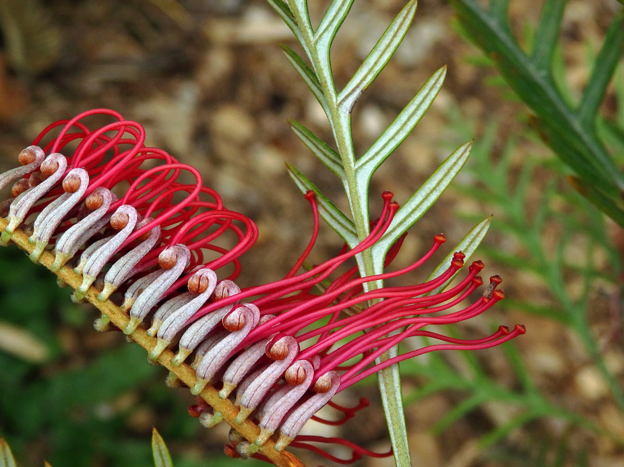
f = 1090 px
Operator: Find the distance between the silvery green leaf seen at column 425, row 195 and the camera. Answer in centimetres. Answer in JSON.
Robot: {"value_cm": 11.1}
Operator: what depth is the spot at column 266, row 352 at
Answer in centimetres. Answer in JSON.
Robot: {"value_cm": 10.6}
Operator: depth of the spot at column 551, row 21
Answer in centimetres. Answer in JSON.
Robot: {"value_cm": 13.4}
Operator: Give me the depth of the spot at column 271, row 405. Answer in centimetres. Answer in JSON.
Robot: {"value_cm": 10.4}
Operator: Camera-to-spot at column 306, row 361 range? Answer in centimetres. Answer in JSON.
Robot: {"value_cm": 10.5}
